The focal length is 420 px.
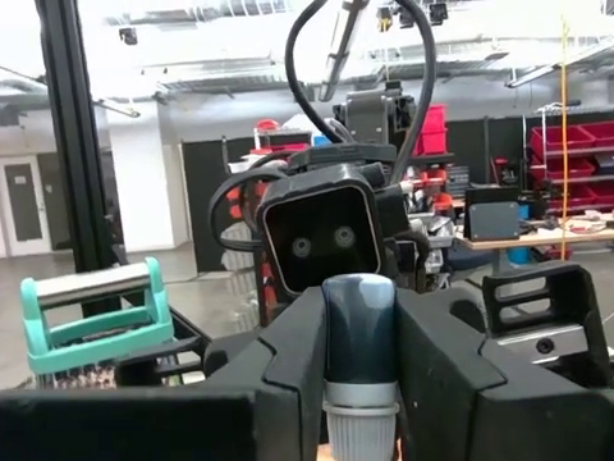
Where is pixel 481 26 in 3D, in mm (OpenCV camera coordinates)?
(1824, -2131, 4257)

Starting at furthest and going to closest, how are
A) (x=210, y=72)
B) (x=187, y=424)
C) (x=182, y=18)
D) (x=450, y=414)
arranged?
(x=210, y=72), (x=182, y=18), (x=450, y=414), (x=187, y=424)

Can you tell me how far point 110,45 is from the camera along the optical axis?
416.4 centimetres

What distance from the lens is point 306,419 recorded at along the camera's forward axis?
66 millimetres

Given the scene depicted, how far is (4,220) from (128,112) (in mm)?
1870

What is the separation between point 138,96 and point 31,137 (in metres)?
1.356

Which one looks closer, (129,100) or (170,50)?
(170,50)

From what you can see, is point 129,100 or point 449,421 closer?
point 449,421

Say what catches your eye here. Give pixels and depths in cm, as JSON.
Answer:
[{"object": "bottle", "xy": [360, 336], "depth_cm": 8.6}]

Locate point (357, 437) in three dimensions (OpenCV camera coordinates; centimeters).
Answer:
(1.1, 4.4, 8.6)

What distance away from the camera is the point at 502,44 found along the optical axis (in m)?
4.365

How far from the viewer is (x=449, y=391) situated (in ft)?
0.219

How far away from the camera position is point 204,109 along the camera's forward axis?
471.4cm

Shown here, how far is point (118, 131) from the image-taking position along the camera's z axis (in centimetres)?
478.5

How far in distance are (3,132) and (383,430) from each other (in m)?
5.883

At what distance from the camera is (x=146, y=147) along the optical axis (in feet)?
15.757

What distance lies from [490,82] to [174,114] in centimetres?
352.2

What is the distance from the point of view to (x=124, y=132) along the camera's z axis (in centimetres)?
478.8
